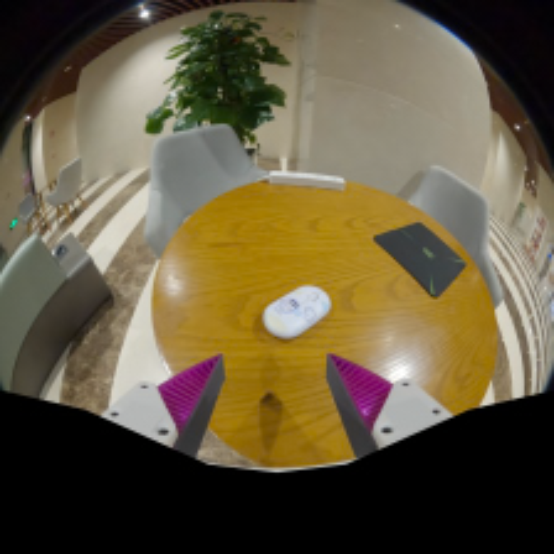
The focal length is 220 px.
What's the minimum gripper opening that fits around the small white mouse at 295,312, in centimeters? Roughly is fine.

5

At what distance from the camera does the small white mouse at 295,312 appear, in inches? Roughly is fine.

11

